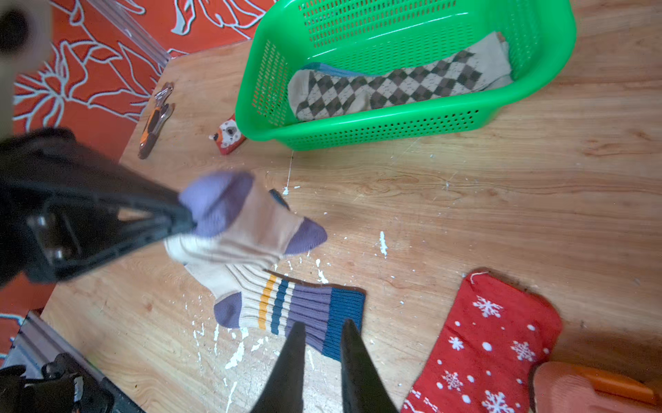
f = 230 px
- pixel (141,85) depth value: 72.3 cm
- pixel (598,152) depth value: 24.0 cm
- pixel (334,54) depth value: 43.5 cm
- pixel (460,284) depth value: 24.7 cm
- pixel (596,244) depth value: 21.7 cm
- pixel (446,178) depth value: 29.0 cm
